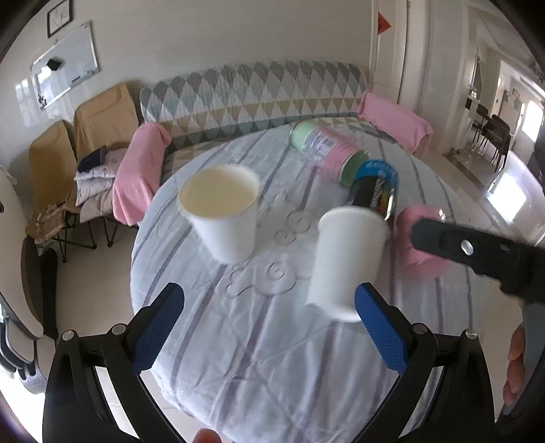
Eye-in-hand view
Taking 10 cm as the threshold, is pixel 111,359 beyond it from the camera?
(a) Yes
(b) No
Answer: b
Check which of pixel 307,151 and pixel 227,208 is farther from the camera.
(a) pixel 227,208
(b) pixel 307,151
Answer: b
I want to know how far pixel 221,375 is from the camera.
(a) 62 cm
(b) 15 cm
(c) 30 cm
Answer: b
